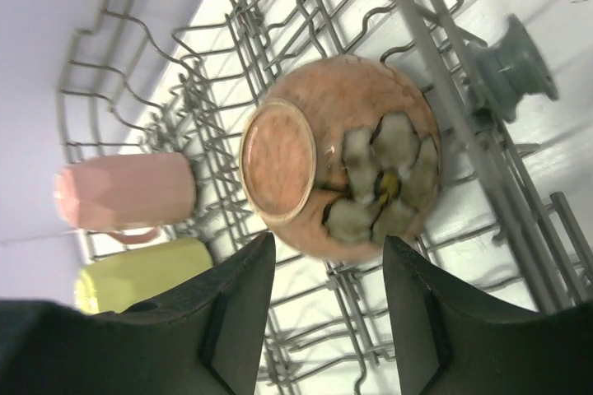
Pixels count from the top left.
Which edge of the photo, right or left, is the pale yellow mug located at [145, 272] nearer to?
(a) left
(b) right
(a)

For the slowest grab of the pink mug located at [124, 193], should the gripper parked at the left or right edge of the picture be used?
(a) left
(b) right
(b)

